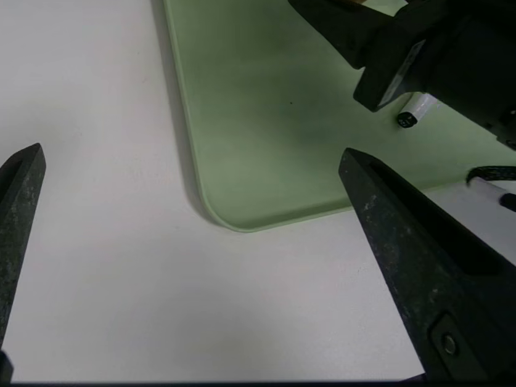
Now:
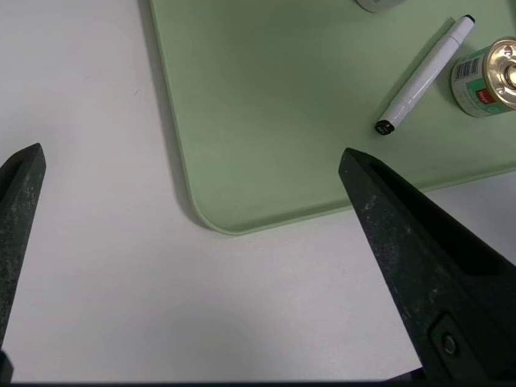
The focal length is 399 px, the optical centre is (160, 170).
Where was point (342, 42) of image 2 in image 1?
hidden
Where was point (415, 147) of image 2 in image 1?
[438, 141]
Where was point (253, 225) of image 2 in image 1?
[265, 221]
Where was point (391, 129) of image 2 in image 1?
[414, 121]
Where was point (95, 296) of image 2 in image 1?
[101, 292]
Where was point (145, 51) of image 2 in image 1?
[155, 38]
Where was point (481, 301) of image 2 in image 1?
on the gripper
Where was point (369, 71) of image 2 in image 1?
hidden
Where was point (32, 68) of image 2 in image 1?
[36, 55]
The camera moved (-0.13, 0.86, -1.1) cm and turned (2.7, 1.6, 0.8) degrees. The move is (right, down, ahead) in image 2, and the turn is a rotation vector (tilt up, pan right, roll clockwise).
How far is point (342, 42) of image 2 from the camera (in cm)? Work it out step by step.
Same point in image 1: hidden, so can't triangulate
Estimated depth ≈ 34.4 cm
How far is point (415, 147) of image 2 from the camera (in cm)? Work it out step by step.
Same point in image 1: (438, 141)
Lens distortion: small
Without the rotation = (438, 141) rotated by (-2.7, -1.6, -0.8) degrees = (421, 156)
Shift in y = 156 - 147 = 9 px, too small to triangulate
Estimated depth ≈ 34.8 cm
